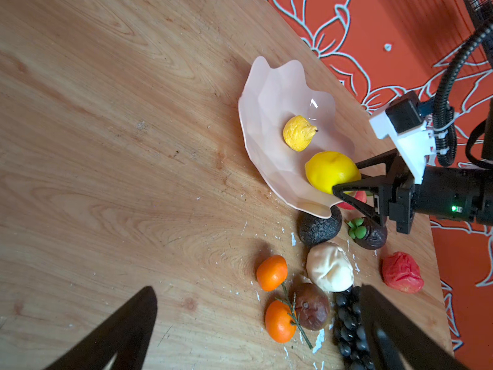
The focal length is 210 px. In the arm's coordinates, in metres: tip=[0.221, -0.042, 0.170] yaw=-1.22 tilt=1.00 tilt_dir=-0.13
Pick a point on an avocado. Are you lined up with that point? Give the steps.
Avocado: pixel (318, 230)
Going straight down, the gripper lands at: (166, 280)
Gap right in the picture ≈ 0.203 m
Gap up in the picture ≈ 0.060 m
Picture right, in the arm's axes = (cos(yaw), sin(yaw)) = (cos(-1.22), sin(-1.22)) = (0.344, -0.939)
Picture up, in the arm's axes = (-sin(yaw), cos(yaw)) = (0.939, 0.344)
Move = gap right × picture right + gap up × picture up = 0.203 × (0.344, -0.939) + 0.060 × (0.939, 0.344) = (0.126, -0.170) m
New position = tip + move = (0.221, -0.042) + (0.126, -0.170) = (0.347, -0.212) m
Length of the move = √(0.126² + (-0.170)²) = 0.212 m
Lined up (within 0.02 m)? 0.212 ≥ 0.02, so no
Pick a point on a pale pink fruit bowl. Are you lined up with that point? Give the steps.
Pale pink fruit bowl: pixel (277, 96)
Going straight down, the gripper lands at: (166, 280)
Gap right in the picture ≈ 0.140 m
Gap up in the picture ≈ 0.274 m
Picture right, in the arm's axes = (cos(yaw), sin(yaw)) = (cos(-1.22), sin(-1.22)) = (0.344, -0.939)
Picture up, in the arm's axes = (-sin(yaw), cos(yaw)) = (0.939, 0.344)
Move = gap right × picture right + gap up × picture up = 0.140 × (0.344, -0.939) + 0.274 × (0.939, 0.344) = (0.305, -0.037) m
New position = tip + move = (0.221, -0.042) + (0.305, -0.037) = (0.526, -0.079) m
Length of the move = √(0.305² + (-0.037)²) = 0.307 m
Lined up (within 0.02 m)? 0.307 ≥ 0.02, so no
